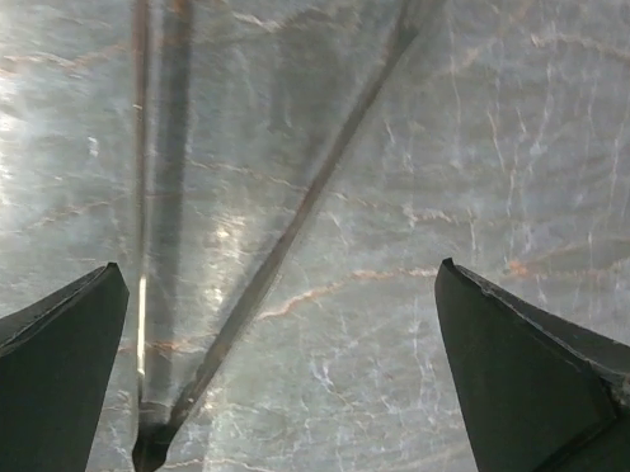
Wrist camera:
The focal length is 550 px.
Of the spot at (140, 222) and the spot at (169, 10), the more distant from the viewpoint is the spot at (140, 222).
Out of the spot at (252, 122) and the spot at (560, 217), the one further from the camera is the spot at (560, 217).
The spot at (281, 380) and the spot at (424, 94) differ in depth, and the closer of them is the spot at (424, 94).
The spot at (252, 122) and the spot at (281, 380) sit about 124 millimetres from each other.
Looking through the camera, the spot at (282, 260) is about 236 millimetres away.
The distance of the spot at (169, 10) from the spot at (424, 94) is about 101 millimetres.
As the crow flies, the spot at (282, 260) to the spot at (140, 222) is 61 millimetres.
